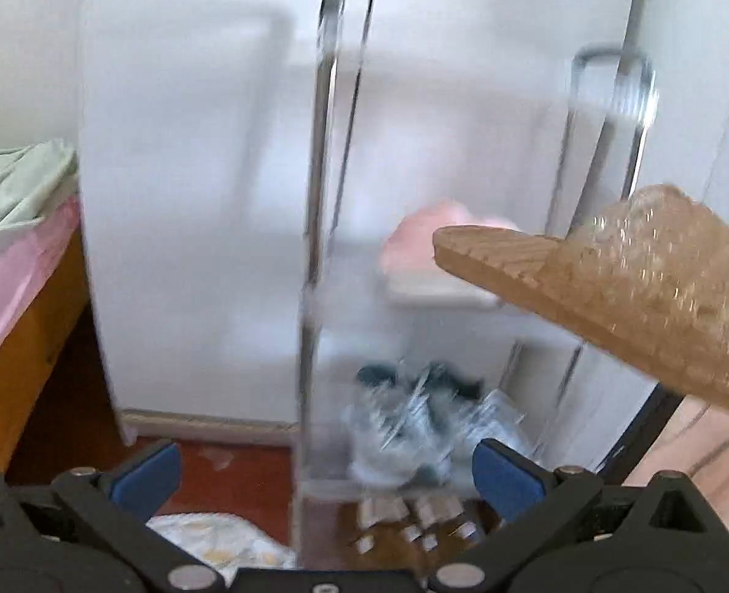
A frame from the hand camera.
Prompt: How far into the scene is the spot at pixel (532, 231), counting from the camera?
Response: About 63.9 cm from the camera.

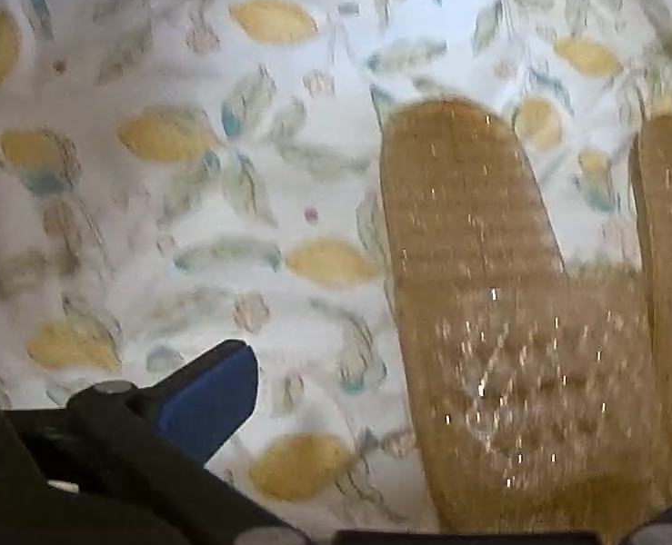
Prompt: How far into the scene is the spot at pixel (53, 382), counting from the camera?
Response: About 23.6 cm from the camera.

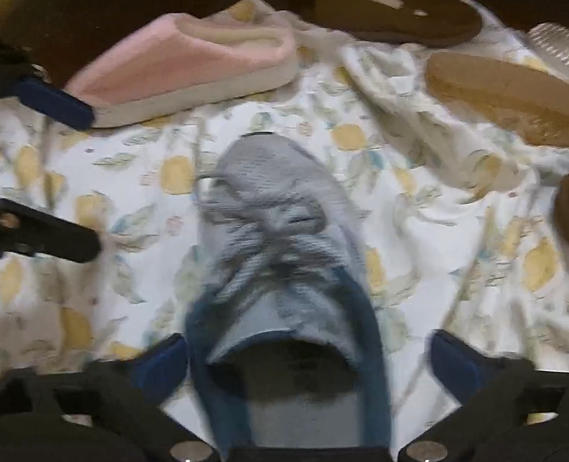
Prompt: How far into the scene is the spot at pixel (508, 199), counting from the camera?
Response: About 30.4 cm from the camera.

